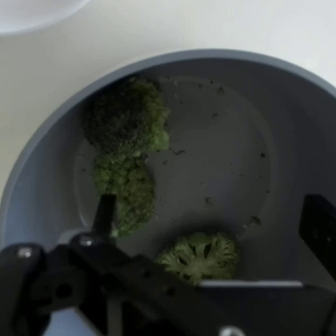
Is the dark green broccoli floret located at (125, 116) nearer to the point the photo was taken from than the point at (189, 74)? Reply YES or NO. YES
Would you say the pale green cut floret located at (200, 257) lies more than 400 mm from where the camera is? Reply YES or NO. NO
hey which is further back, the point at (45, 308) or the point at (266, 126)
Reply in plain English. Looks like the point at (266, 126).
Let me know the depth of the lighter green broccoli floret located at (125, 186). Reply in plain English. Somewhere near 230 mm.
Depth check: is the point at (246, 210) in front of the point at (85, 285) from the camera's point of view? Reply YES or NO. NO
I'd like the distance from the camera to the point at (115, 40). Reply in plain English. 247 mm, roughly.
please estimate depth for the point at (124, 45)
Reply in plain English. Close to 249 mm.
